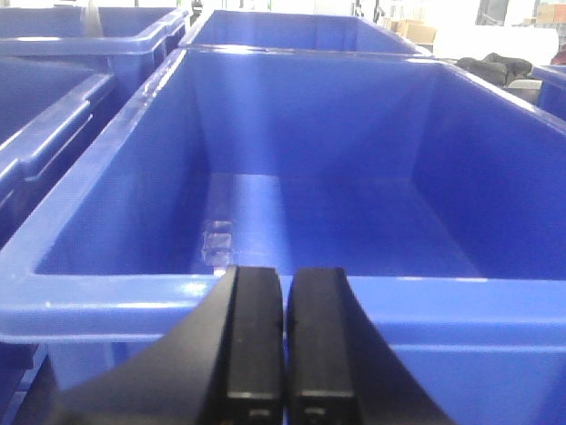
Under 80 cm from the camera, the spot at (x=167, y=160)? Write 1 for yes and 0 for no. 1
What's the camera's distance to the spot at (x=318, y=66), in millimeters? 567
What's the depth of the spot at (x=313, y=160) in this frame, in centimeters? 62.1
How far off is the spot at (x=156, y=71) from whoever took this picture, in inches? 17.3
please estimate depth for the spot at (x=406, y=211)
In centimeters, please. 56.0
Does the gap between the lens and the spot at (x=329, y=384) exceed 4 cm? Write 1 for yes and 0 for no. 1
